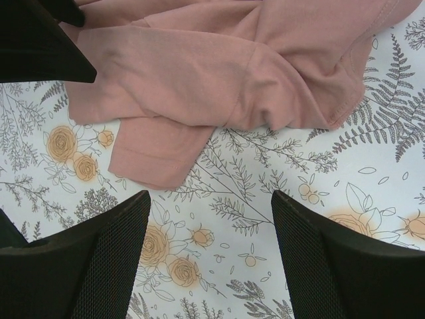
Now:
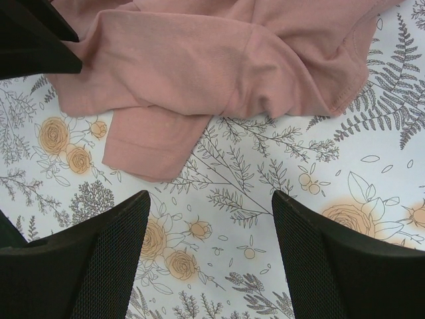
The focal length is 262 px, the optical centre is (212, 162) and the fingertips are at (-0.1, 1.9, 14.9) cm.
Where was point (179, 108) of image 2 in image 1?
[184, 119]
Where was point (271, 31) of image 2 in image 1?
[272, 49]
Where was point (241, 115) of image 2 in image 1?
[243, 127]
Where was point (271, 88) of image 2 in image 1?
[272, 101]
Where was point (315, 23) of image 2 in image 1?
[313, 42]
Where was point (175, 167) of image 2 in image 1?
[179, 176]
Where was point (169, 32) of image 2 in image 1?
[175, 47]
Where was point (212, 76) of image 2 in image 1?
[216, 89]
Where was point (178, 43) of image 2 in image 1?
[184, 58]
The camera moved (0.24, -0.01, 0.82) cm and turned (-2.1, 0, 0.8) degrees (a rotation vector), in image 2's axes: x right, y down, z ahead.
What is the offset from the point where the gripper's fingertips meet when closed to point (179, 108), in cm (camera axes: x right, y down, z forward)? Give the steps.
In image 1: (184, 119)
Lens distortion: small
Corrected for the turn = (184, 119) rotated by (2.1, 0, -0.8) degrees = (183, 109)
Disparity in x = 183 - 179 = 4 px, too small to triangulate
Depth by eye ≈ 21.2 cm
Right of the camera = (x - centre x) * depth / focal length = (179 - 212) * 21.2 / 262 = -2.7 cm
Down from the camera = (y - centre y) * depth / focal length = (108 - 162) * 21.2 / 262 = -4.4 cm
Offset = (right, down, depth) - fingertips = (-2.7, -4.4, 21.2) - (-0.1, 1.9, 14.9) = (-2.6, -6.3, 6.3) cm
Between the fingers? no
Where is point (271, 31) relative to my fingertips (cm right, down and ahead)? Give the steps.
In image 1: (272, 49)
Lens distortion: small
Corrected for the turn = (272, 49) rotated by (2.1, 0, -0.8) degrees = (271, 37)
Disparity in y = 37 - 31 = 6 px, too small to triangulate
Depth by eye ≈ 17.6 cm
Right of the camera = (x - centre x) * depth / focal length = (271 - 212) * 17.6 / 262 = 4.0 cm
Down from the camera = (y - centre y) * depth / focal length = (31 - 162) * 17.6 / 262 = -8.8 cm
Offset = (right, down, depth) - fingertips = (4.0, -8.8, 17.6) - (-0.1, 1.9, 14.9) = (4.1, -10.7, 2.7) cm
Between the fingers? no
